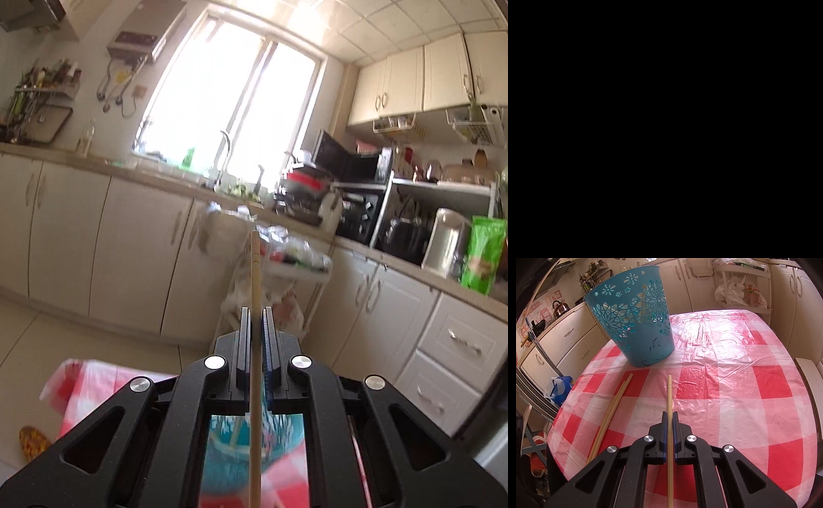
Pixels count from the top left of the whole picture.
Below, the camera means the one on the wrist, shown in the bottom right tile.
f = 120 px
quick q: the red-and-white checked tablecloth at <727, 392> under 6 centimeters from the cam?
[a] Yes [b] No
b

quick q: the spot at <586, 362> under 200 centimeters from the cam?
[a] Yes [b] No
a

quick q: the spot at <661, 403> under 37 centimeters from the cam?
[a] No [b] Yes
b

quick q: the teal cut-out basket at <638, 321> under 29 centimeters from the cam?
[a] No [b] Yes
b

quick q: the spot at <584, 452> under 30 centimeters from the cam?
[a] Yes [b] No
a

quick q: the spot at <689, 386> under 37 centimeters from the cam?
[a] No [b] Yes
b

